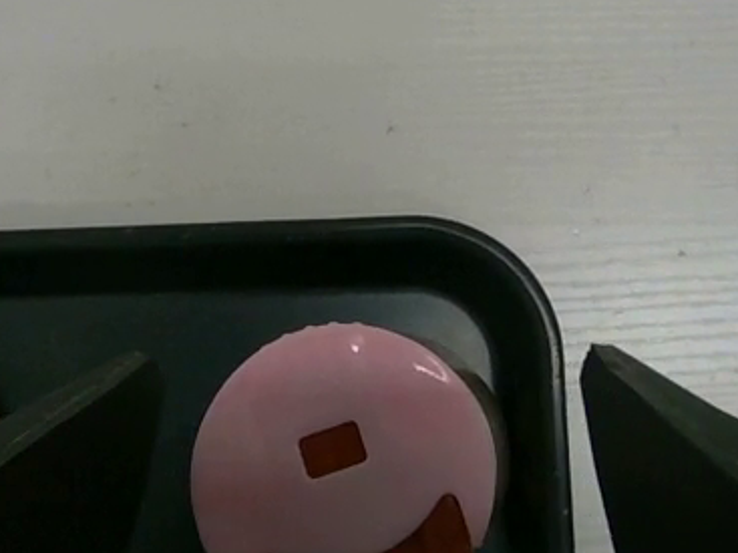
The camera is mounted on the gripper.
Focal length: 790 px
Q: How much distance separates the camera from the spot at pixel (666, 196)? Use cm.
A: approx. 23.0 cm
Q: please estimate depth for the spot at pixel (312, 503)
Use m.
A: approx. 0.118 m
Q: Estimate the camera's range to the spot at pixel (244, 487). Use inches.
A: approx. 4.7 in
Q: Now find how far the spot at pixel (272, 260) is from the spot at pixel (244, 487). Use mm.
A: approx. 109 mm
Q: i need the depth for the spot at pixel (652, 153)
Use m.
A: approx. 0.233 m
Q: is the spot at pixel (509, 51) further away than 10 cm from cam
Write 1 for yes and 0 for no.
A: 1
